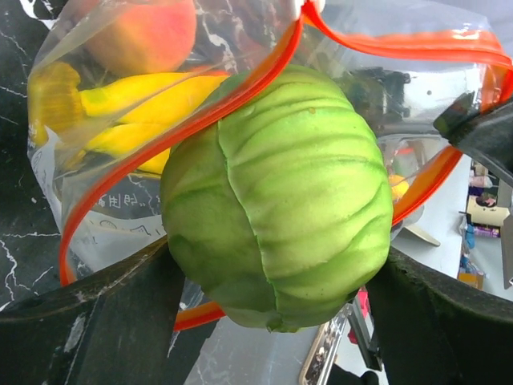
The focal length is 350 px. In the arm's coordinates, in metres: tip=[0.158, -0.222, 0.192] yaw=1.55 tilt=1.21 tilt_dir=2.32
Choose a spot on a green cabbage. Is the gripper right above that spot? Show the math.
Green cabbage: pixel (276, 196)
Going straight down, the gripper lands at: (44, 203)
Error right in the image ≈ -0.047 m, ignoring height (the point only appears right of the landing spot because of the viewpoint)
Error up in the image ≈ 0.028 m
Image right, in the arm's axes = (cos(yaw), sin(yaw)) = (cos(1.55), sin(1.55)) = (0.021, 1.000)
Image up, in the arm's axes = (-sin(yaw), cos(yaw)) = (-1.000, 0.021)
Move = error right × image right + error up × image up = -0.047 × (0.021, 1.000) + 0.028 × (-1.000, 0.021) = (-0.029, -0.046) m
Goal = tip + move = (0.158, -0.222) + (-0.029, -0.046) = (0.129, -0.268) m
Distance to move = √((-0.029)² + (-0.046)²) = 0.054 m
Lined up (within 0.02 m)? 0.054 ≥ 0.02, so no
